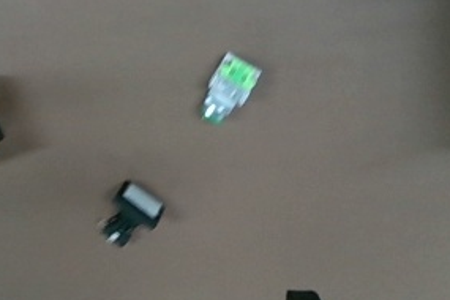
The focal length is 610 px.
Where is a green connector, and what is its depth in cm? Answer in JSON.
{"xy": [231, 86], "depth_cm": 57.9}
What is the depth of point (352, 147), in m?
0.604
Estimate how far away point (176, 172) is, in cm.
62.8
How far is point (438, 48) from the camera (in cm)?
57.9
